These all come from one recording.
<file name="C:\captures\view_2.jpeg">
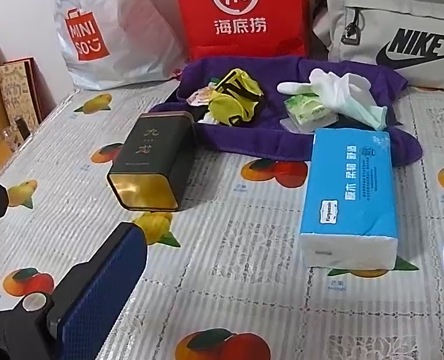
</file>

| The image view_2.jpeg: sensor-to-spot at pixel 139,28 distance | 60 centimetres |
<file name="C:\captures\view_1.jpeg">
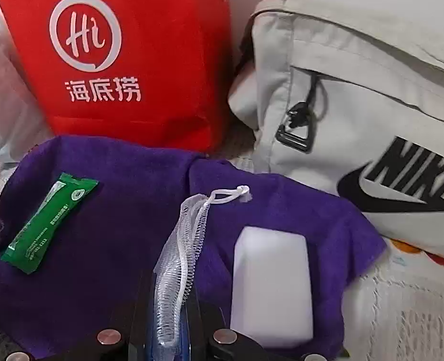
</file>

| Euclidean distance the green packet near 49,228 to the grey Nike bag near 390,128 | 32 centimetres |
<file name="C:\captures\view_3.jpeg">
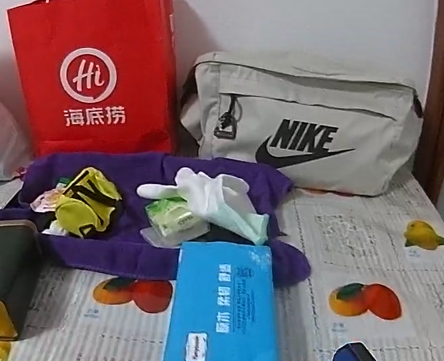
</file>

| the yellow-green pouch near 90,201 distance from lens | 49 centimetres |
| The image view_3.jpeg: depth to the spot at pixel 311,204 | 57 centimetres |
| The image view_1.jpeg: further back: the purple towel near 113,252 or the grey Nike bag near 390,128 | The purple towel |
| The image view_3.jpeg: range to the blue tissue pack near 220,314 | 31 centimetres |
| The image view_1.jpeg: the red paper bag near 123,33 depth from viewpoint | 23 centimetres |
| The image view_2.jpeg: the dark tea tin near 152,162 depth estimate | 40 centimetres |
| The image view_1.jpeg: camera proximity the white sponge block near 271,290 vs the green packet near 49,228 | The white sponge block |
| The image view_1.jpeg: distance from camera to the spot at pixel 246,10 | 31 centimetres |
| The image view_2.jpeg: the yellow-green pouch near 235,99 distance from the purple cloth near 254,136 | 7 centimetres |
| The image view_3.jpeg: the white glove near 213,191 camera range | 44 centimetres |
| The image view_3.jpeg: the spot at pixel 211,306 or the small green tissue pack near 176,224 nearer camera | The spot at pixel 211,306 |
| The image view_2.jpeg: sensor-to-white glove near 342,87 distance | 43 centimetres |
